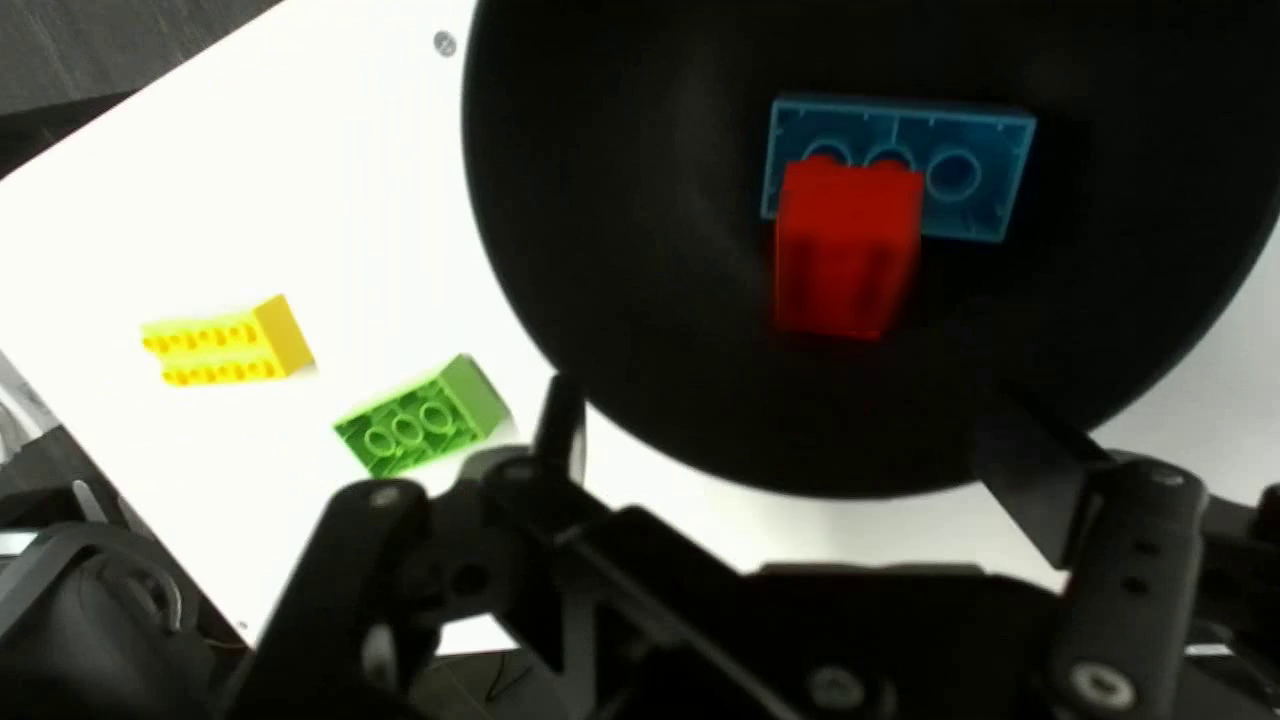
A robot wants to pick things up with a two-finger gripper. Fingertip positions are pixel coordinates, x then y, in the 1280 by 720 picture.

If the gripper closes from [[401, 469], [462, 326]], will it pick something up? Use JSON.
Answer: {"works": true}

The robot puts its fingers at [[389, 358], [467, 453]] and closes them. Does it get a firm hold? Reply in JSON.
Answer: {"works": true}

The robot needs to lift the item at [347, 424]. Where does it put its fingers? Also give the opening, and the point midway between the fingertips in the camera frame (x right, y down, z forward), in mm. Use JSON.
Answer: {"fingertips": [[386, 354], [465, 459]], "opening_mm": 56, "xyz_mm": [-89, 19, 305]}

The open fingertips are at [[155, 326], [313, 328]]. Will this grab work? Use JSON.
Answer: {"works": true}

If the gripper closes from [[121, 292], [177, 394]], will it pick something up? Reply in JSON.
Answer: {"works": false, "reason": "misses"}

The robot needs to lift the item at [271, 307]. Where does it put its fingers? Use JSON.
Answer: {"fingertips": [[206, 279], [262, 387]]}

